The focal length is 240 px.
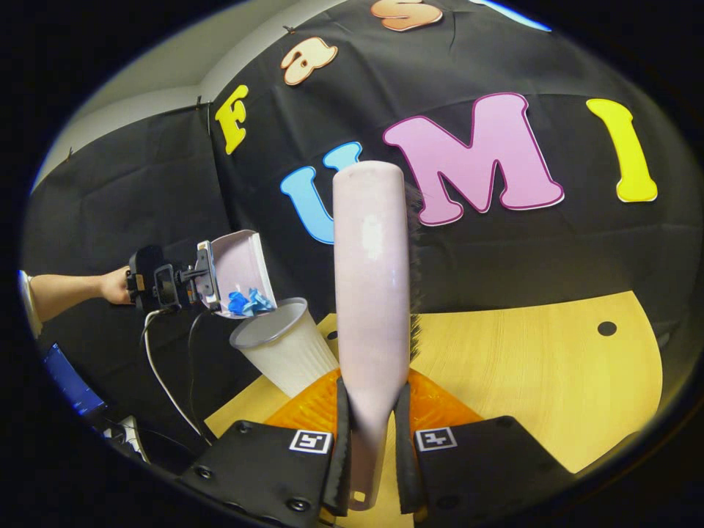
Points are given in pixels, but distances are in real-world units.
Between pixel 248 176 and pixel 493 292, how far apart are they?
1029mm

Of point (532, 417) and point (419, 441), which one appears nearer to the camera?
point (419, 441)

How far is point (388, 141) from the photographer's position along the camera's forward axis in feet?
1.718

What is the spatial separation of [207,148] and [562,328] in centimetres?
167.3

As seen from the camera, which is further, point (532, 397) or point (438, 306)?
point (438, 306)

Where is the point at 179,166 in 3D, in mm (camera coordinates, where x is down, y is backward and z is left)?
(-560, -850, 881)

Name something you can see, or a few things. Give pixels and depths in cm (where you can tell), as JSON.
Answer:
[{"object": "garbage bin", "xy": [284, 352], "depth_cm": 42.9}, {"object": "small broom", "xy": [372, 293], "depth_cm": 10.0}, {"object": "wooden desktop", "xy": [539, 381], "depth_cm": 27.1}, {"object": "blue trash", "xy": [248, 301]}]

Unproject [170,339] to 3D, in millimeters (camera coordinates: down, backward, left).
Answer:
(338, -695, 744)

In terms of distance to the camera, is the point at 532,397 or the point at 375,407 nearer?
the point at 375,407

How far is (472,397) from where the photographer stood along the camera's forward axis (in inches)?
12.62

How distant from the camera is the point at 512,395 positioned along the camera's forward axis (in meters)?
0.279

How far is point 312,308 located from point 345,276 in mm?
884

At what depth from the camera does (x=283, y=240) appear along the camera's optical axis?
88.5cm

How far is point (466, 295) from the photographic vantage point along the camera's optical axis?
0.586 meters

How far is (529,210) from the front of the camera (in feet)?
1.327

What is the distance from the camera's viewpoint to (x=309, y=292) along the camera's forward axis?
92.0 centimetres

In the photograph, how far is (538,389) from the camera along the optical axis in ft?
0.842

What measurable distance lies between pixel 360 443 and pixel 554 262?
0.588 meters
